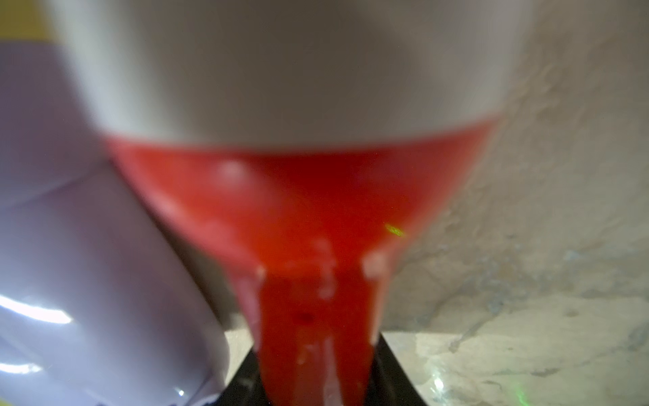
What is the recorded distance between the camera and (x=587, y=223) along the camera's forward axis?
2.59 inches

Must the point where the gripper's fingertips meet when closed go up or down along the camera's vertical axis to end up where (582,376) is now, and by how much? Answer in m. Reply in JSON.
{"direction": "down", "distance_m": 0.020}

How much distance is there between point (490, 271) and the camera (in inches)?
3.03

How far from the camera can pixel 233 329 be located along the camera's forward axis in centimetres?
10.5

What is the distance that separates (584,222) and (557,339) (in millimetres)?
53

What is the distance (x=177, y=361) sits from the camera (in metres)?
0.070

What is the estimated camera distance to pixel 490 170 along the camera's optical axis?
6.1 centimetres

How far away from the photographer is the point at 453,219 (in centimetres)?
6.9

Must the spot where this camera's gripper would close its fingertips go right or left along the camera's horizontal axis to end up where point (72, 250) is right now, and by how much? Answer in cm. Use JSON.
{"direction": "left", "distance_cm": 6.1}

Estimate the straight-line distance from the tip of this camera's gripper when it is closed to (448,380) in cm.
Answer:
6.9

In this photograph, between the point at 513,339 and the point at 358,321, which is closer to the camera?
the point at 358,321

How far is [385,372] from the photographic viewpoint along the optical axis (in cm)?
6.5

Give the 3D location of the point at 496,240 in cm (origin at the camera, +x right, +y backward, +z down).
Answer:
(5.5, -7.1, 1.1)

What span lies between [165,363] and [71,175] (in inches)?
2.15

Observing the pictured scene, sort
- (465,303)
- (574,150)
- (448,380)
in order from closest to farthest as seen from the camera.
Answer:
(574,150) < (465,303) < (448,380)

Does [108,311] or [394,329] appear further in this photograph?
[394,329]

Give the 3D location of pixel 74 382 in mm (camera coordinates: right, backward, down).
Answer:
(-70, -65, 48)

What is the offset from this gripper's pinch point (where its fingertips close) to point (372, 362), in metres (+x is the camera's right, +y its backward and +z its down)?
(0.016, 0.023, -0.003)

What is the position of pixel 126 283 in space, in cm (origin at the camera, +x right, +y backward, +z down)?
(-5.4, -6.3, 2.1)

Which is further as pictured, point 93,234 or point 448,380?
point 448,380

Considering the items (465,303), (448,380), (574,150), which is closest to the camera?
(574,150)

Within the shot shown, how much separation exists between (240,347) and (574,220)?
13.7cm

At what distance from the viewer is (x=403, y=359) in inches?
4.15

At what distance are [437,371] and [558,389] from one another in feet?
0.179

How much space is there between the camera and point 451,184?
0.064m

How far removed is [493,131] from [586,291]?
0.225 ft

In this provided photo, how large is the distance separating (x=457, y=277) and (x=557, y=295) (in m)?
0.035
